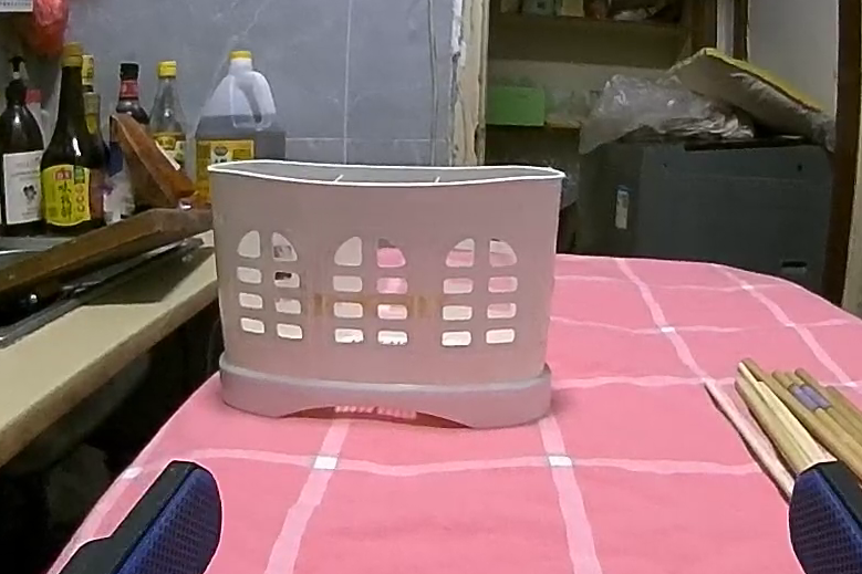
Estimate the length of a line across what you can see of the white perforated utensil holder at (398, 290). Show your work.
True size ≈ 17.4 cm
Opposite edges: (219, 291), (550, 297)
Apparent size = √((550 − 219)² + (297 − 291)²) = 331 px
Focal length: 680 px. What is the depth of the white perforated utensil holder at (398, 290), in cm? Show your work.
Depth = focal length × true size ÷ apparent size = 680 × 17.4 ÷ 331 = 35.7 cm
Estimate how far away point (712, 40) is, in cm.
213.5
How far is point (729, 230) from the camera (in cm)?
142.3
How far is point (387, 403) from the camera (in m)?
0.339
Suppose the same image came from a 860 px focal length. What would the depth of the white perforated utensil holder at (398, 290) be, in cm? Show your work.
Depth = focal length × true size ÷ apparent size = 860 × 17.4 ÷ 331 = 45.2 cm
